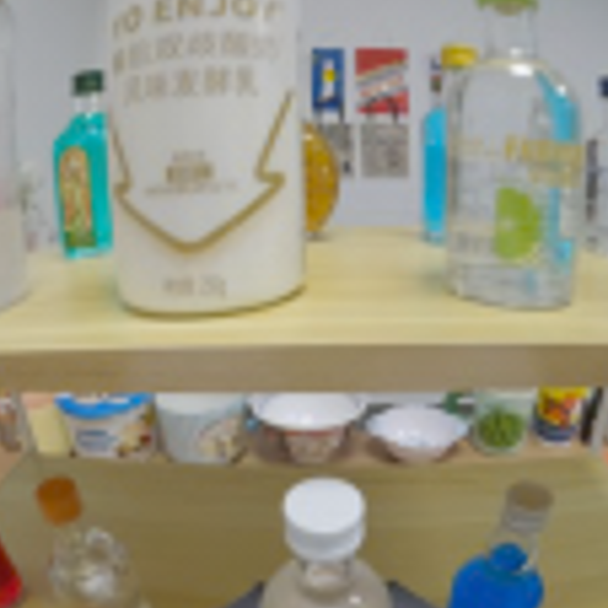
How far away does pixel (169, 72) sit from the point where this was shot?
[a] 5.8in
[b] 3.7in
b
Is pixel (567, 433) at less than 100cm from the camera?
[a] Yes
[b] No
a
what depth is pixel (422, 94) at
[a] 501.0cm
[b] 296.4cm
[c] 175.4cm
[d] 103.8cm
c
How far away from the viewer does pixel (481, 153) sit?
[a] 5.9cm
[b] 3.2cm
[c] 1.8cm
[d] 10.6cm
d
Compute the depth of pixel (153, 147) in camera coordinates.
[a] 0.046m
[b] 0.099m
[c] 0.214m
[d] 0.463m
b
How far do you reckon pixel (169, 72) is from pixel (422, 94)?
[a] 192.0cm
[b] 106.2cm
a
